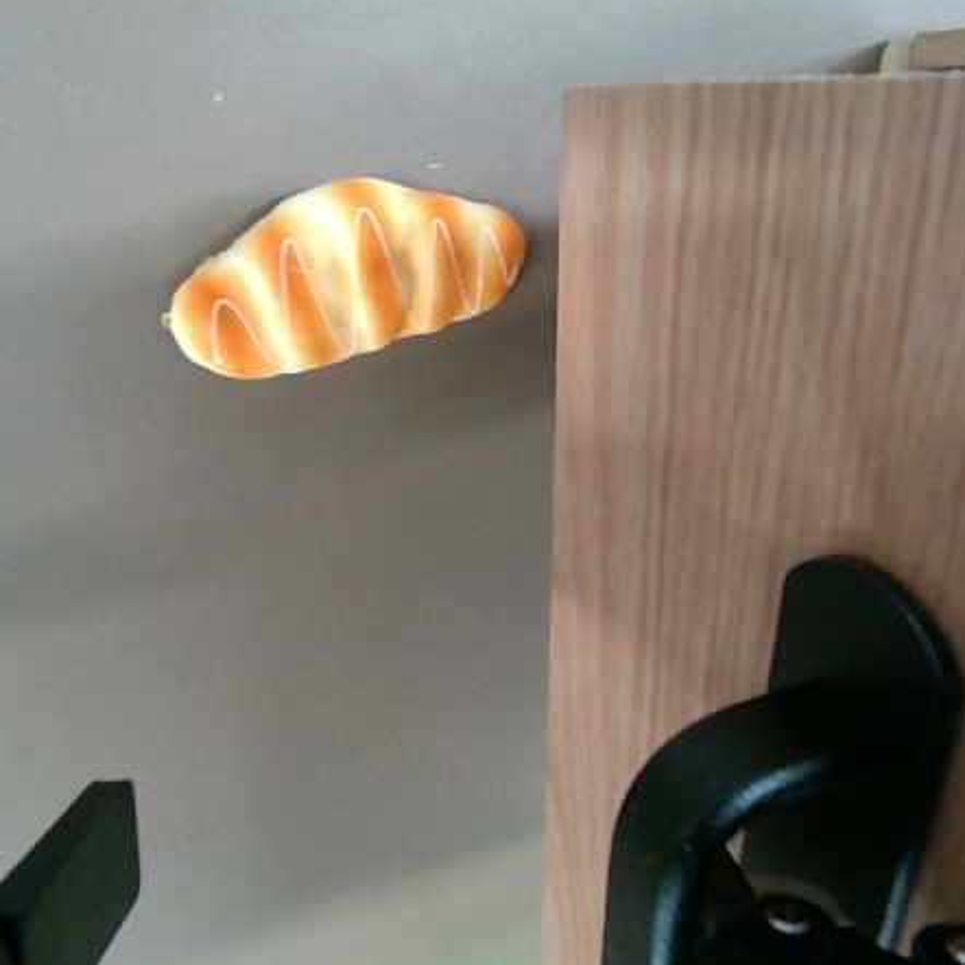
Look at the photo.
Q1. gap between jaw tips and the roll at 346,278 (cm)? Roughly is fine. Tell me briefly.
A1. Estimated at 18 centimetres.

